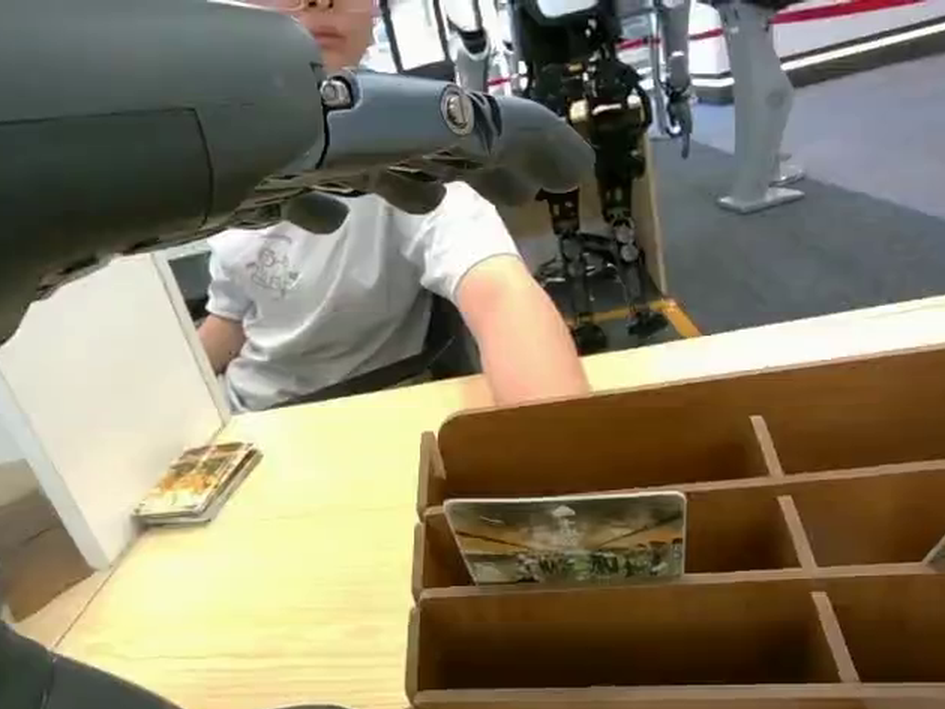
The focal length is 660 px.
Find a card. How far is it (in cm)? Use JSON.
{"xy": [576, 538], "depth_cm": 14.5}
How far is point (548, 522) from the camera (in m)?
0.142
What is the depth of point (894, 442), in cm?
17.8
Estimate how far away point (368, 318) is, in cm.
64.6
